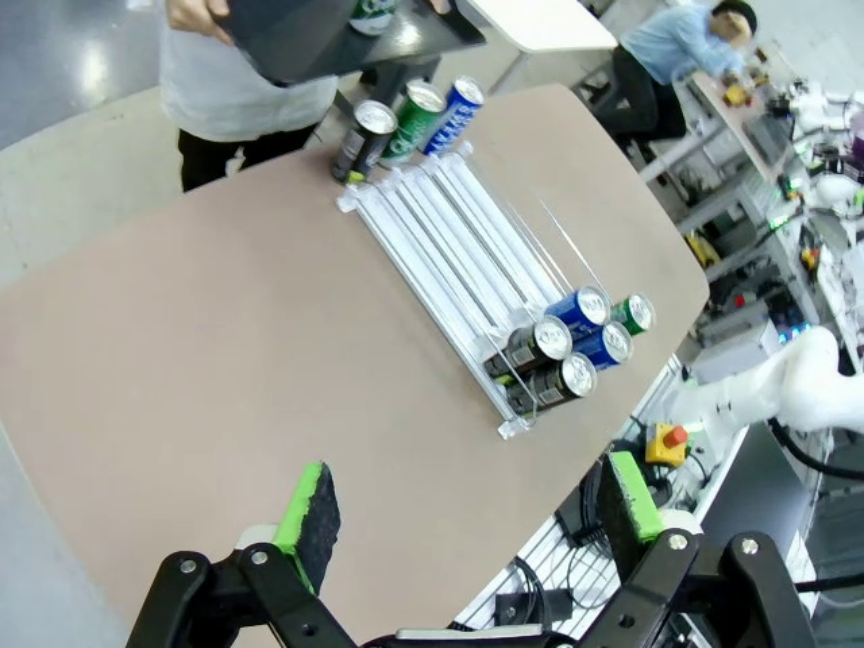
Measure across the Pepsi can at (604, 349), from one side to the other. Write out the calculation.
Actual span ≈ 4.7 cm
Opposite edges: (595, 330), (613, 365)
Span in pixels = √((613 − 595)² + (365 − 330)²) = 39 px
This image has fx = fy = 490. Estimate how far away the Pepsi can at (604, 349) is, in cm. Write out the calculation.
Depth = focal length × actual span / span in pixels = 490 × 4.7 / 39 = 59.1 cm
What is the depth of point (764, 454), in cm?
103.2
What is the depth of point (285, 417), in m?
0.499
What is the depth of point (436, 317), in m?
0.618
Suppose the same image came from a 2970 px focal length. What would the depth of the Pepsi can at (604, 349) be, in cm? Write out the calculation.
Depth = focal length × actual span / span in pixels = 2970 × 4.7 / 39 = 357.9 cm
